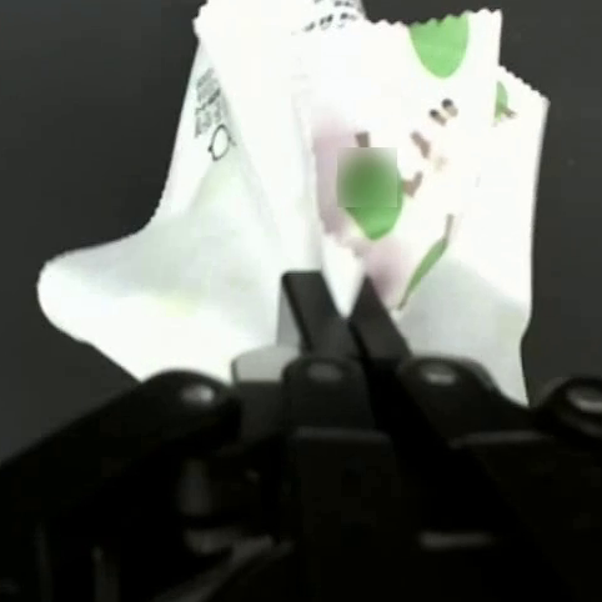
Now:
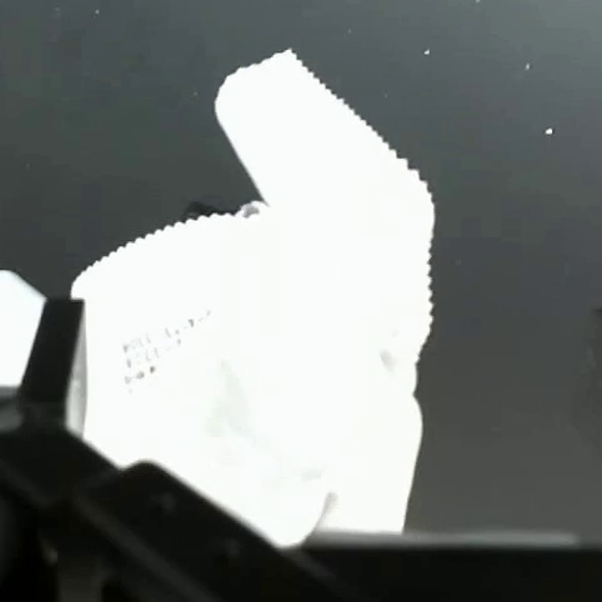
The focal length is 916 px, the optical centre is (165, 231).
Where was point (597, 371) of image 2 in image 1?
on the gripper
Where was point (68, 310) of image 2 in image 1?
on the gripper
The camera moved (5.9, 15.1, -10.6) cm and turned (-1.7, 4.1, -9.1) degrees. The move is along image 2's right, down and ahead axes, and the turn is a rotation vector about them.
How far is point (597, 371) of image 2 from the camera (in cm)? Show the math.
Match in image 1: it moves with the camera, so can't triangulate
Depth ≈ 15.6 cm
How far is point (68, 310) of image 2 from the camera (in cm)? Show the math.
Match in image 1: it moves with the camera, so can't triangulate
Depth ≈ 15.0 cm
